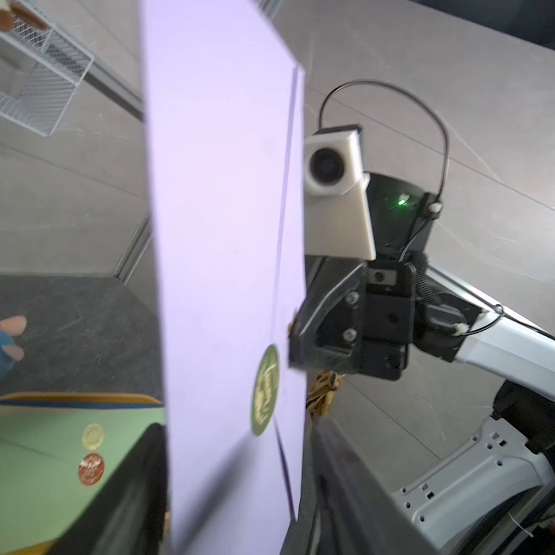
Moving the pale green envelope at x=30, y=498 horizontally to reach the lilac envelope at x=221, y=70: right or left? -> Right.
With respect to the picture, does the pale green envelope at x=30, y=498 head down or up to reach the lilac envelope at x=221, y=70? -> Up.
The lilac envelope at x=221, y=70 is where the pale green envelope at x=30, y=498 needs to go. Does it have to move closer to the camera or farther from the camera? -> Closer.
